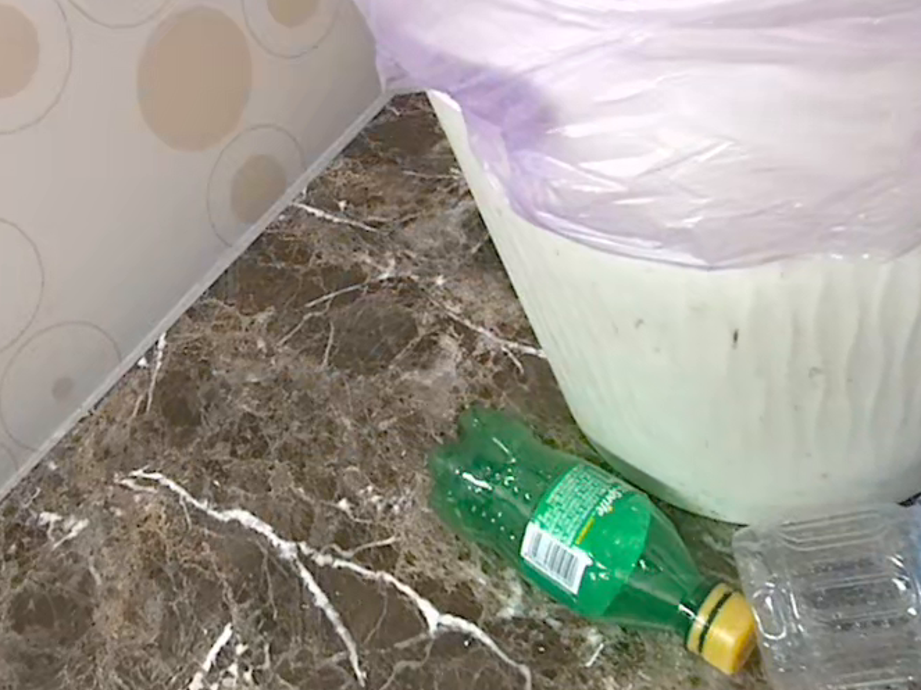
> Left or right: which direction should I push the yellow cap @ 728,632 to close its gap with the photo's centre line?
left
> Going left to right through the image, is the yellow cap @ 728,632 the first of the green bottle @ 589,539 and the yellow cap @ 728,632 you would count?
no
